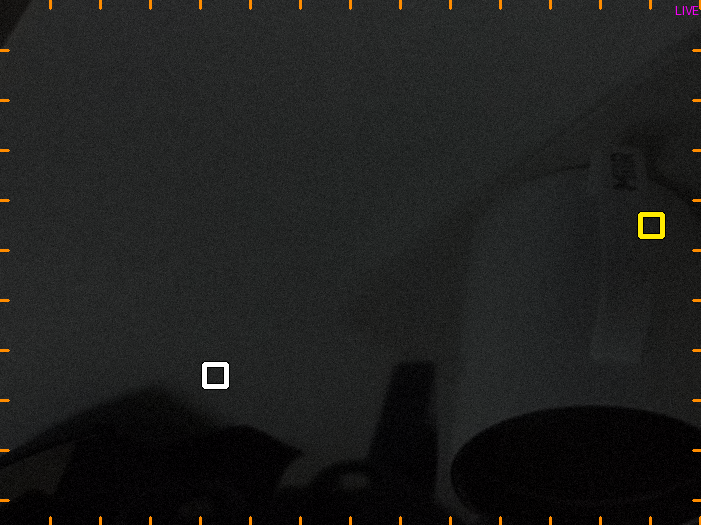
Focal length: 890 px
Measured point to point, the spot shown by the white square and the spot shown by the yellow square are 284 millimetres apart.
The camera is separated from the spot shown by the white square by 462 millimetres.
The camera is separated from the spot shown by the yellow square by 228 millimetres.
